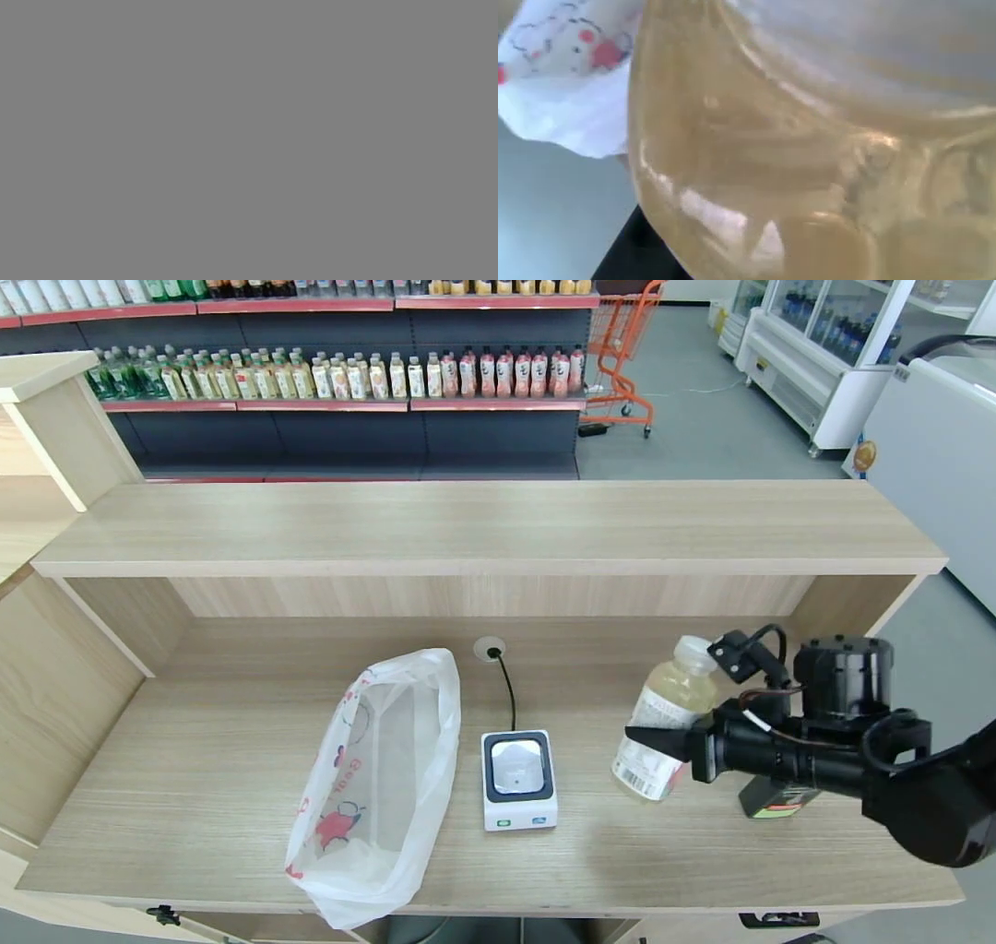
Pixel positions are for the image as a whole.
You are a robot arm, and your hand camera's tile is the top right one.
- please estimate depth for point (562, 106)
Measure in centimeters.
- 40.1 centimeters
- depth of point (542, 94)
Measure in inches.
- 16.0 inches
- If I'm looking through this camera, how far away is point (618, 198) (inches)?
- 55.1 inches
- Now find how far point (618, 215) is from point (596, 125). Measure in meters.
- 1.101 meters
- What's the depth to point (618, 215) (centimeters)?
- 137.5 centimeters
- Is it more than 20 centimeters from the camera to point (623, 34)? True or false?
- True
